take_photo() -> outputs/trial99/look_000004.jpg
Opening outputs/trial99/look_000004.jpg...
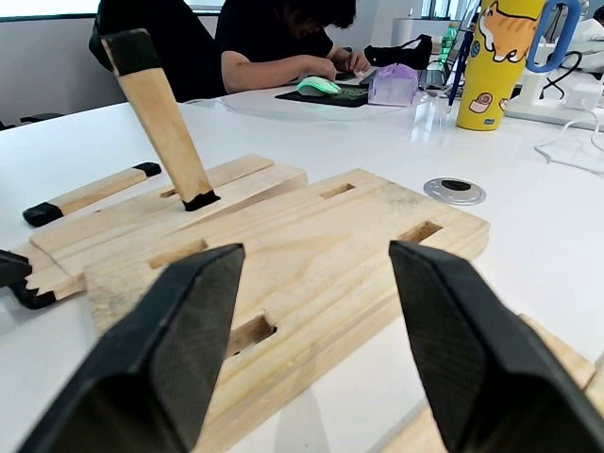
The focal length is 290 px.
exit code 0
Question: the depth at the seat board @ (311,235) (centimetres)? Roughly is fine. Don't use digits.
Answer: Twenty centimetres.

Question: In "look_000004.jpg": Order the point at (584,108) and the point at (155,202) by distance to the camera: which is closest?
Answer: The point at (155,202).

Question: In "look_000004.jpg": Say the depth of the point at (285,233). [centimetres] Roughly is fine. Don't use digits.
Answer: Twenty centimetres.

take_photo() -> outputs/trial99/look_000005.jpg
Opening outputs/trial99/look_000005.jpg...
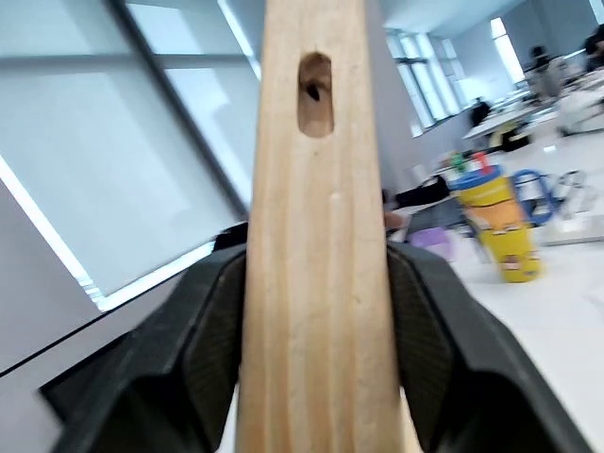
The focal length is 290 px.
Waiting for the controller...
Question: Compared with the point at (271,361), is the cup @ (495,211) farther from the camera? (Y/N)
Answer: Y.

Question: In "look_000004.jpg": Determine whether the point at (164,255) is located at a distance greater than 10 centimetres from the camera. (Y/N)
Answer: Y.

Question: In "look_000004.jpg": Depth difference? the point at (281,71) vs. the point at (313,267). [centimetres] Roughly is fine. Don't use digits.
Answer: Sixty-eight centimetres.

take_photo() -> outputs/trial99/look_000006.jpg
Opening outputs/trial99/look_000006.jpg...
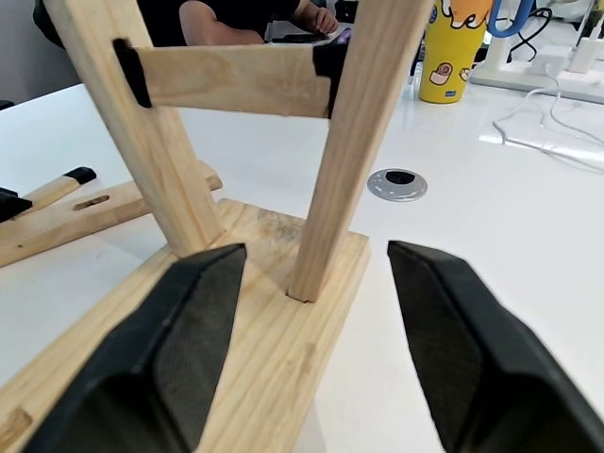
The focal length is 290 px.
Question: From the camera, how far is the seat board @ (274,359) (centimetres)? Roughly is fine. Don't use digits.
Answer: Fourteen centimetres.

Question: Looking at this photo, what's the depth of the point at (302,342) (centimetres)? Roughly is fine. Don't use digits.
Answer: Fifteen centimetres.

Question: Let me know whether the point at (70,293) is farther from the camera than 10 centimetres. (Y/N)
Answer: Y.

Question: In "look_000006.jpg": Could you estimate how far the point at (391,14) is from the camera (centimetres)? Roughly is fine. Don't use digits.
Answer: Eight centimetres.

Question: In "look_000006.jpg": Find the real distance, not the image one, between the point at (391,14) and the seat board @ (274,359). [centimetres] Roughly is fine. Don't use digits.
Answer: Fourteen centimetres.

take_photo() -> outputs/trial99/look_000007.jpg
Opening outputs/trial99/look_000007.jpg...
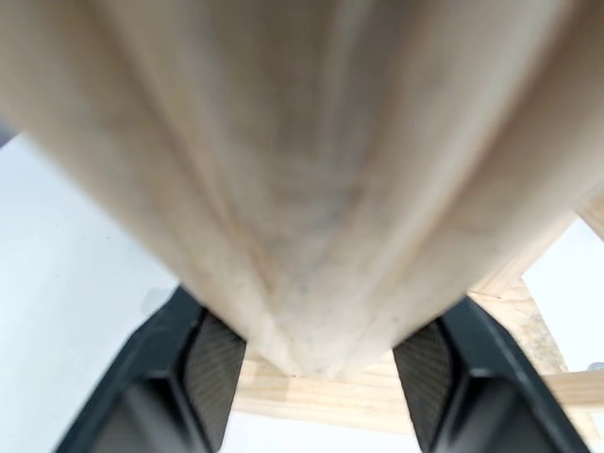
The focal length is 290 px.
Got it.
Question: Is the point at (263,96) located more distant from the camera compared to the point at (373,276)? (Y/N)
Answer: N.

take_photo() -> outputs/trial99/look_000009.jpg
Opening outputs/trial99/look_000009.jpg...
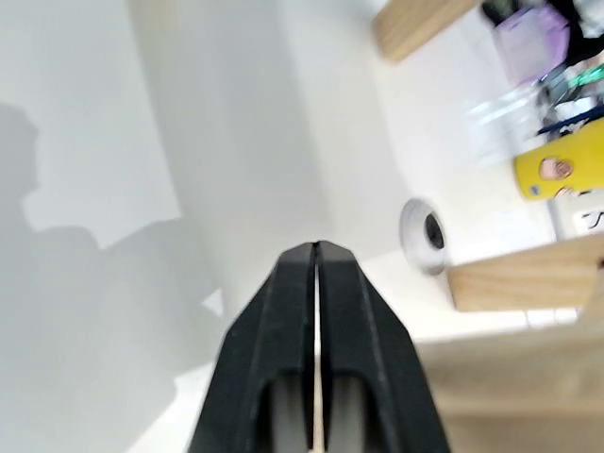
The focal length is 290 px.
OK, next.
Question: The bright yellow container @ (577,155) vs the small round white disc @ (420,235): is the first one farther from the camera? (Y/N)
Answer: Y.

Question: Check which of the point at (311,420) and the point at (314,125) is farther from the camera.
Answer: The point at (314,125).

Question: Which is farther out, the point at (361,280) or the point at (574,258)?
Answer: The point at (574,258).

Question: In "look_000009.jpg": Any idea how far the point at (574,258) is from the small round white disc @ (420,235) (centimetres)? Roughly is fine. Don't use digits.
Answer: Nine centimetres.

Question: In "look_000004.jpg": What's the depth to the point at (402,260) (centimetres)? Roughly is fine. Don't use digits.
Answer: Nine centimetres.

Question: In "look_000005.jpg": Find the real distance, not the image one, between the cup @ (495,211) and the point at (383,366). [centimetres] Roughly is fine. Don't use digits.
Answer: Fifty-two centimetres.

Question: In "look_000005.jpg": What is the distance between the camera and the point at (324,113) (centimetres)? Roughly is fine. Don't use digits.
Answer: Nine centimetres.

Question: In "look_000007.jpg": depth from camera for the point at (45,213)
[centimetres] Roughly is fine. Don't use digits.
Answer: Twenty-four centimetres.

